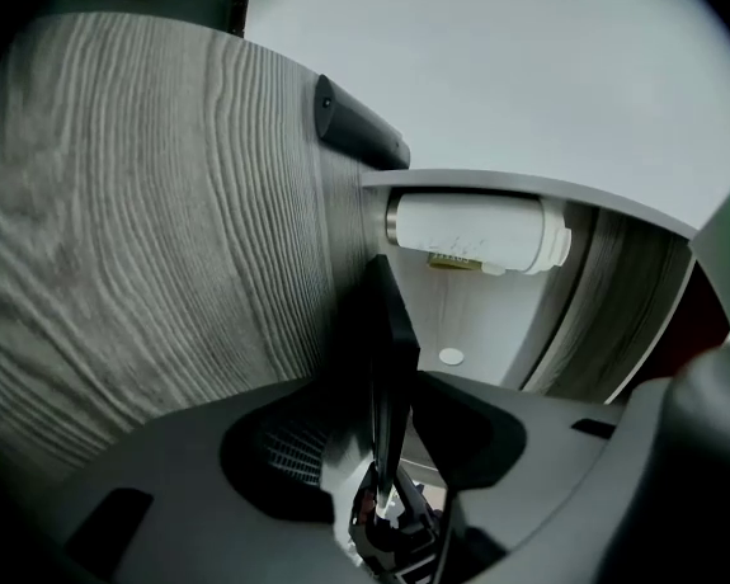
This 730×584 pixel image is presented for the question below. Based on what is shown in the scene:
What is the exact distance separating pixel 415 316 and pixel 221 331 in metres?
0.317

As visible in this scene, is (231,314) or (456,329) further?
(456,329)

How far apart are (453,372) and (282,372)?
374mm

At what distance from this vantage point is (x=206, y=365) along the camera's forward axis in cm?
6.5

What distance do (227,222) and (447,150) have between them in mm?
251

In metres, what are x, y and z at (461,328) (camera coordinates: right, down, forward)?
(0.171, 0.065, 0.315)

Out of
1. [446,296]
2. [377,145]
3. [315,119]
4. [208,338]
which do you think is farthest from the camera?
[446,296]

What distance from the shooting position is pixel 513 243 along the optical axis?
15.3 centimetres

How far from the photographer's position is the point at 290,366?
0.368 feet

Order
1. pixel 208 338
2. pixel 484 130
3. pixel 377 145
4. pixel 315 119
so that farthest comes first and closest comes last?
pixel 484 130, pixel 377 145, pixel 315 119, pixel 208 338

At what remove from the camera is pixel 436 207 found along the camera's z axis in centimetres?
18.3

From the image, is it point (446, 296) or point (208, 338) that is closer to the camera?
point (208, 338)

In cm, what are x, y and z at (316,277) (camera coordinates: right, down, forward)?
(-3.1, -0.9, 12.3)

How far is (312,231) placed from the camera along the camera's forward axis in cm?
11.0

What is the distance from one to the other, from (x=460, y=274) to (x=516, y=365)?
216mm

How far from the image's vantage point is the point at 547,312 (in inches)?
9.01

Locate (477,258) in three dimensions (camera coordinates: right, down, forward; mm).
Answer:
(123, -36, 188)

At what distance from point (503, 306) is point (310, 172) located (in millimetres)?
314

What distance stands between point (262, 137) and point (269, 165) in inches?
0.53

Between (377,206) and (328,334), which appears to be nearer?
(328,334)

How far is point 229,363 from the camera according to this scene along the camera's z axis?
2.96 inches

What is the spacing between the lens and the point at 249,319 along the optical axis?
8.3cm

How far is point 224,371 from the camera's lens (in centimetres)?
7.3
